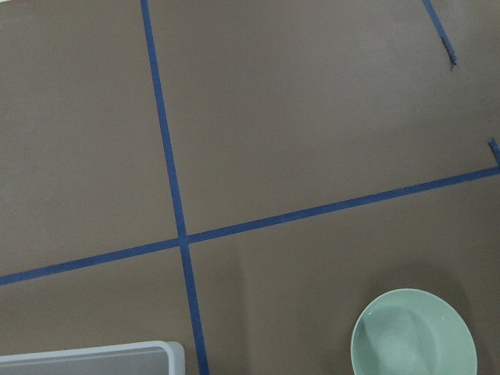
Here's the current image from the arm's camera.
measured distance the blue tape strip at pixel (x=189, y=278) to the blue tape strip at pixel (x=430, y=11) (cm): 49.1
